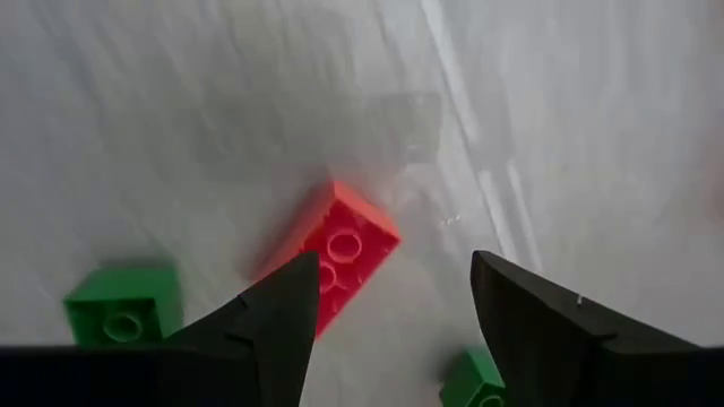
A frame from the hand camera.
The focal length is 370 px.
The small green block near (122, 303) vs the red block near (336, 252), closer to tool tip?
=> the red block
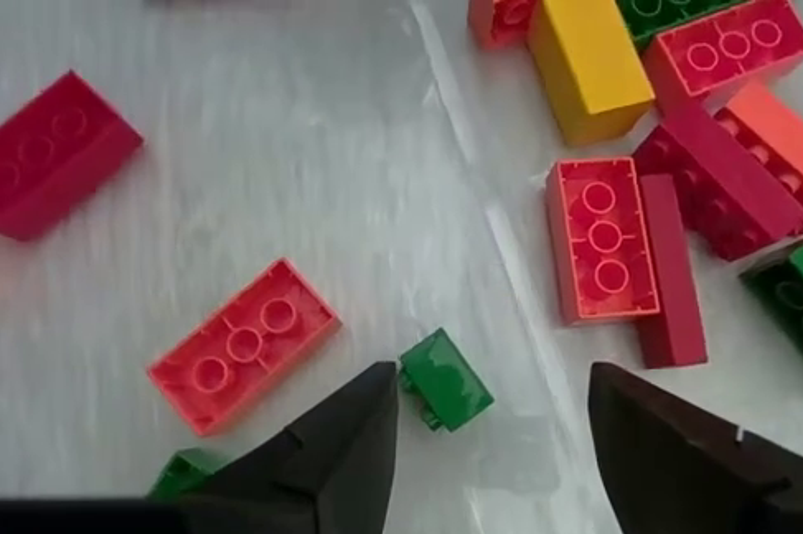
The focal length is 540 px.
The red long block near (243, 345) vs the small green block near (446, 378), closer to tool tip?
=> the small green block
